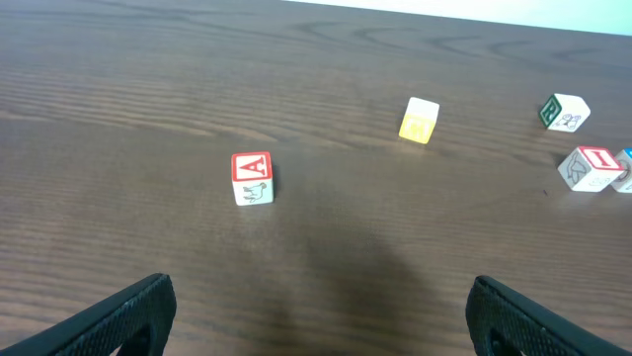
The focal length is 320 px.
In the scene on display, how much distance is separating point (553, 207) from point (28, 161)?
18.21 inches

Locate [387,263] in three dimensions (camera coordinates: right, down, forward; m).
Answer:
(0.051, 0.063, 0.237)

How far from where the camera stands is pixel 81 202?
0.823ft

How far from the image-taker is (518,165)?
0.318 metres

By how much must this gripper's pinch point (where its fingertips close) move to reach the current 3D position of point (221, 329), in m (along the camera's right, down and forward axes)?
(-0.059, 0.060, 0.104)

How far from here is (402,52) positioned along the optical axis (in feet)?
1.479

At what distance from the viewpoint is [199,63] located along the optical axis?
392 millimetres

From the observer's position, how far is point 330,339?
0.200 m

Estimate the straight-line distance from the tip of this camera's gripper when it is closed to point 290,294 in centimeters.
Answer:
13.1

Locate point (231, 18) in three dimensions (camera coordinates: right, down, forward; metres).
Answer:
(-0.130, -0.241, 0.480)

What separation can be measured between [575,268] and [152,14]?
58.8 centimetres

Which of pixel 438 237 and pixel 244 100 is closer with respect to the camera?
pixel 438 237

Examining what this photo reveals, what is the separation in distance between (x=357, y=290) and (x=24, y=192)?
0.271 metres

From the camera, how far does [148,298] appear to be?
8.2cm

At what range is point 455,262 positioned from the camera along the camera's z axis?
24.2cm

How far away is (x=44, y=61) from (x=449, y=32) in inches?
21.85

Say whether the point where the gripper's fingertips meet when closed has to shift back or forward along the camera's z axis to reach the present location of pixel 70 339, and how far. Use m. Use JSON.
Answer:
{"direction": "back", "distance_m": 0.037}

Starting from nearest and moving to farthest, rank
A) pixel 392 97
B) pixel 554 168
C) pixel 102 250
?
pixel 102 250
pixel 554 168
pixel 392 97

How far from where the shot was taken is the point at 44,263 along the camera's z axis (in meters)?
0.217

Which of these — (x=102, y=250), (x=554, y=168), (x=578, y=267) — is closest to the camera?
(x=102, y=250)

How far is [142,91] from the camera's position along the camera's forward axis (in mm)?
348

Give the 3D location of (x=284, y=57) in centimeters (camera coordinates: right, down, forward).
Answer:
(-4.3, -15.7, 41.6)

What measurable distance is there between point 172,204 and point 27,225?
0.101 m

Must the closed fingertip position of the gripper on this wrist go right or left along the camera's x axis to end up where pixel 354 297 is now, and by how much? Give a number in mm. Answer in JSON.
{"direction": "right", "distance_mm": 25}

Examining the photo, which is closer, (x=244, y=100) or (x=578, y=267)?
(x=578, y=267)

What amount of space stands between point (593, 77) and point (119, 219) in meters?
0.606

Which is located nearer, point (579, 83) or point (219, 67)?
point (219, 67)
